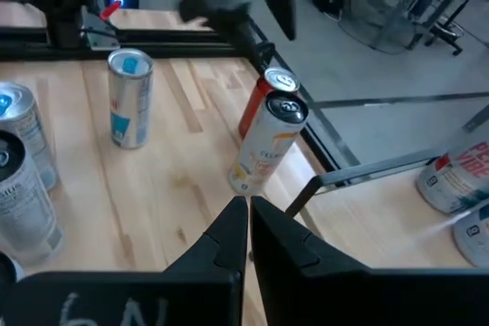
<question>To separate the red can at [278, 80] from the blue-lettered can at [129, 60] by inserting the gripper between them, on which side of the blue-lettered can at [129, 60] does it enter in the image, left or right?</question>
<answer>right</answer>
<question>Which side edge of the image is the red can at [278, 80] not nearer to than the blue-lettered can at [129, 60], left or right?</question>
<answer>left</answer>
